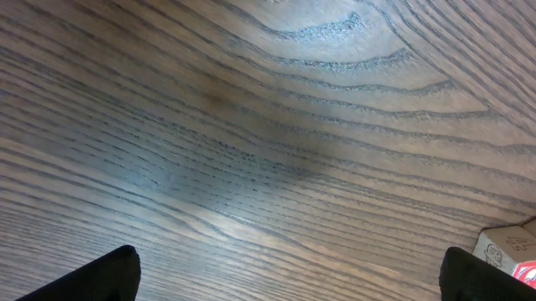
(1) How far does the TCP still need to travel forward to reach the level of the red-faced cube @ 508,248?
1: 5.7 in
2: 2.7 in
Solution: 2
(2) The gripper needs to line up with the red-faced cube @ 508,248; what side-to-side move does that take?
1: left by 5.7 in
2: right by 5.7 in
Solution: 2
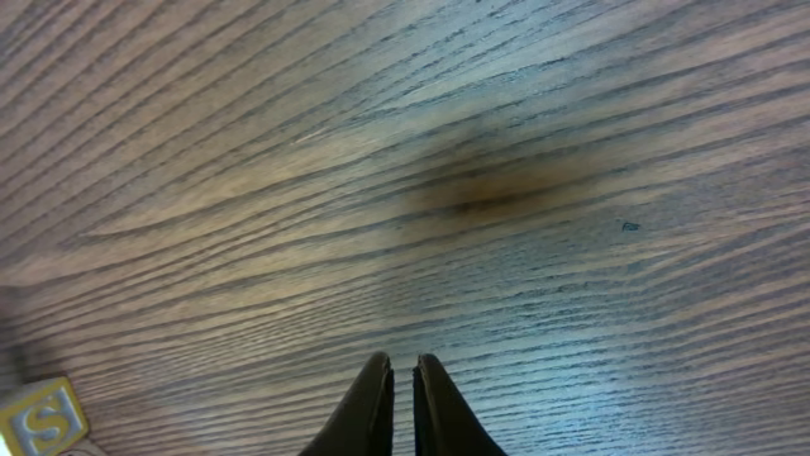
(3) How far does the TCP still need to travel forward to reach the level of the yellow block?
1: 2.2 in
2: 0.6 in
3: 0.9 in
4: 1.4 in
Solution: 1
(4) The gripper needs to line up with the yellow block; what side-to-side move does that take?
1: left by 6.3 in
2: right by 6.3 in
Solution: 1
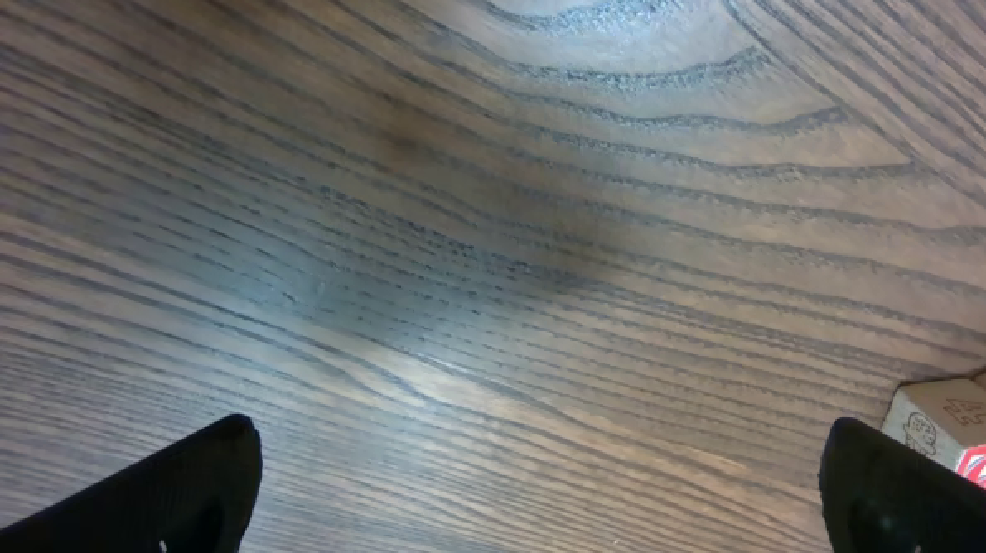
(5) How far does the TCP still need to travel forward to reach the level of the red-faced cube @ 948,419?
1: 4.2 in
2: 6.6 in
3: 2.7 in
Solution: 3
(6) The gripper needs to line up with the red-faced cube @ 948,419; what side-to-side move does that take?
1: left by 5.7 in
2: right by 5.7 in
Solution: 2
